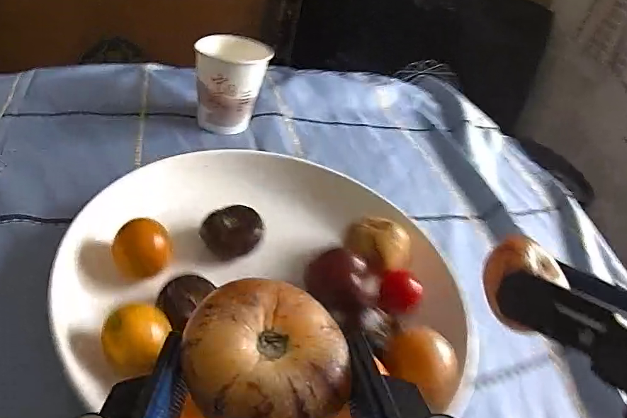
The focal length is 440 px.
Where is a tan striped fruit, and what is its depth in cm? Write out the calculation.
Position in the image: (268, 362)
Opposite edges: (181, 364), (349, 364)
Size in the image = 349 - 181 = 168 px
Physical size ≈ 4.2 cm
Depth = focal length * physical size / size in the image = 440 * 4.2 / 168 = 11.0 cm
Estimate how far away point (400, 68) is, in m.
1.237
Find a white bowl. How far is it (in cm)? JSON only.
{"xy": [200, 188], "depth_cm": 32.2}
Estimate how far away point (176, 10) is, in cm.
106.7
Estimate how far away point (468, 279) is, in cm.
33.7
